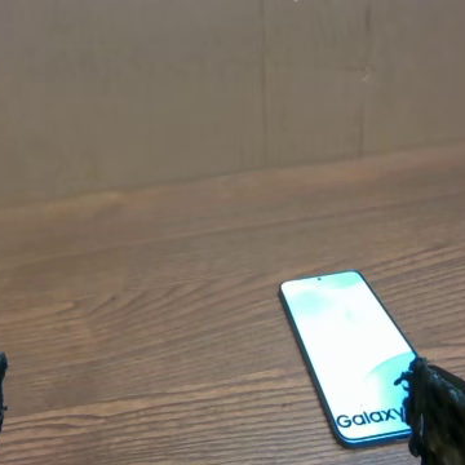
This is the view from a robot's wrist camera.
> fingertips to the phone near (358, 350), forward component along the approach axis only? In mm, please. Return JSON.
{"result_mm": 163}
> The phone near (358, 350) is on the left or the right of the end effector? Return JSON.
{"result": "right"}
